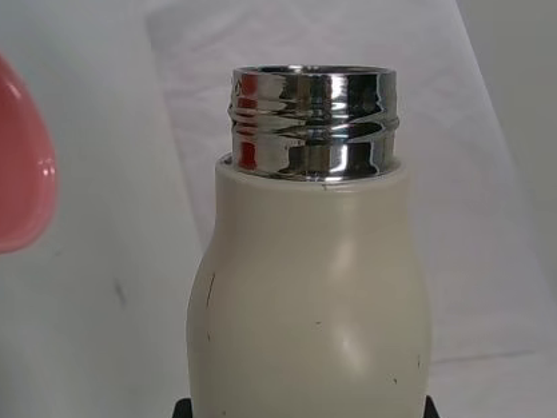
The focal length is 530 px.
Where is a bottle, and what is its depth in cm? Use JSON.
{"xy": [310, 321], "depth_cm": 12.3}
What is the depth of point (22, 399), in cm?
23.6
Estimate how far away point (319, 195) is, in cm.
11.7
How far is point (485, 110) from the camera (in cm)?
52.0
